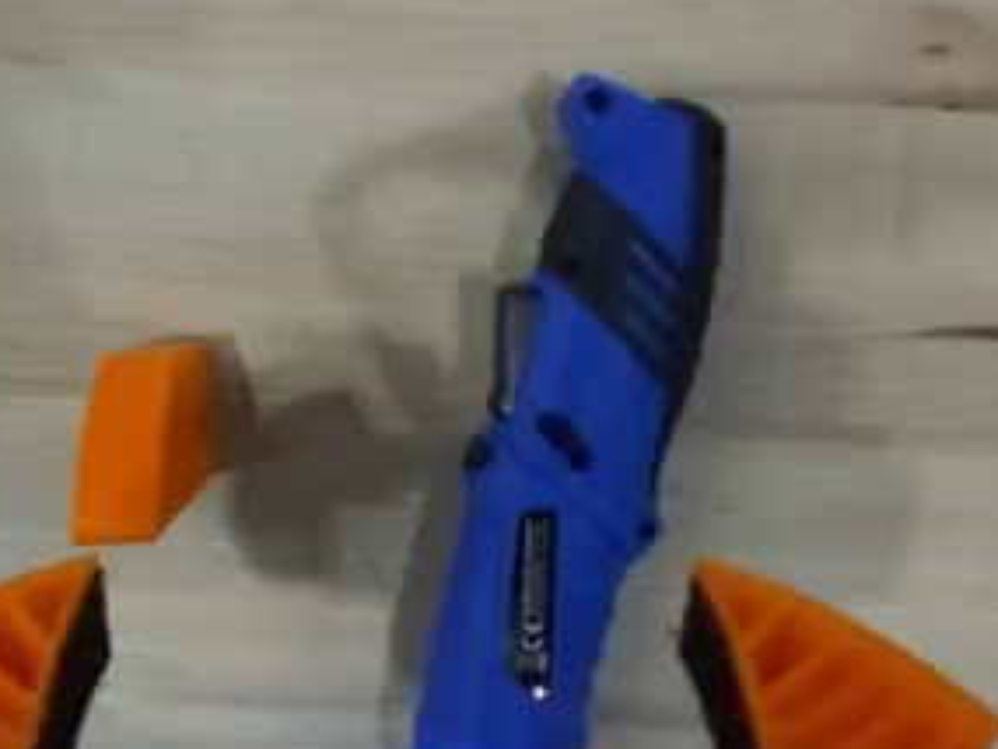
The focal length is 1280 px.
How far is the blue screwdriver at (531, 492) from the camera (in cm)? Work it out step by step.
Real size ~ 5.3 cm
Endpoints: (463, 475), (657, 523)
Size in pixels = sqrt((657 - 463)**2 + (523 - 475)**2) = 200 px
Depth = focal length * real size / size in pixels = 1280 * 5.3 / 200 = 33.9 cm
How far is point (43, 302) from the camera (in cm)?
36.4
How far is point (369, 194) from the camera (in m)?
0.355
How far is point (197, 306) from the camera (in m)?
0.363
